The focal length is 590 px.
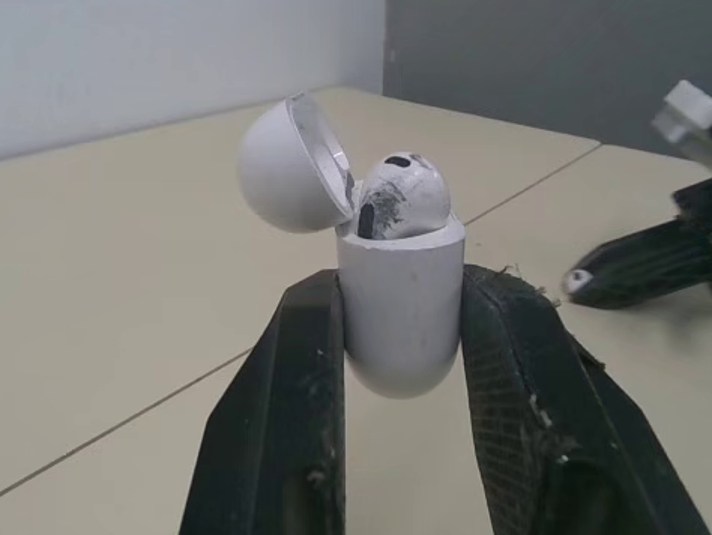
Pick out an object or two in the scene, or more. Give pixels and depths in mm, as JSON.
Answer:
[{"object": "white earbud case", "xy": [397, 293], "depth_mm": 84}]

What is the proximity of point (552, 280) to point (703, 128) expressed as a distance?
0.404 feet

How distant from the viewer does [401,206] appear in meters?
0.084

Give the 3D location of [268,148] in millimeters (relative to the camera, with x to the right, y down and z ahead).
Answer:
(-12, -17, 83)

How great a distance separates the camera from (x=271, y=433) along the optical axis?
0.204ft

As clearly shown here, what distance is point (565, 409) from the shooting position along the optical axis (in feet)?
0.209

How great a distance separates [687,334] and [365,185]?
300 millimetres

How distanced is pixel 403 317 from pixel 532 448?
0.089 feet

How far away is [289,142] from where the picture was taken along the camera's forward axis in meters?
0.081

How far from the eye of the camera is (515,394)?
6.7 centimetres

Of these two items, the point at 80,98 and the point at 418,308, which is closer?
the point at 418,308

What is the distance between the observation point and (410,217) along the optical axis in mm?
84

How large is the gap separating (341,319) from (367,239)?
0.012 metres

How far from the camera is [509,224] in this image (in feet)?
1.436

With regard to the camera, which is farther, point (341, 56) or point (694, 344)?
point (341, 56)

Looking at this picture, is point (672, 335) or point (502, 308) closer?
point (502, 308)

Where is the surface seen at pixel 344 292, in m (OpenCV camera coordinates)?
(-0.002, 0.004, 0.089)

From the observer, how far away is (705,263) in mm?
291
